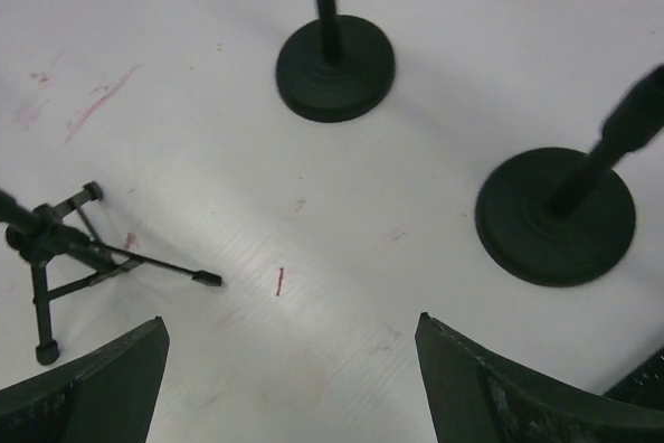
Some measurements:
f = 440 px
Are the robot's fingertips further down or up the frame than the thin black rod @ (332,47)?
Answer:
down
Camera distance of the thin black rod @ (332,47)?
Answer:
around 370 mm
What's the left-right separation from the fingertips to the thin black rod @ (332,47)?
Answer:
28 mm right
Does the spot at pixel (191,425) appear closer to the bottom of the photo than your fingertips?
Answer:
yes
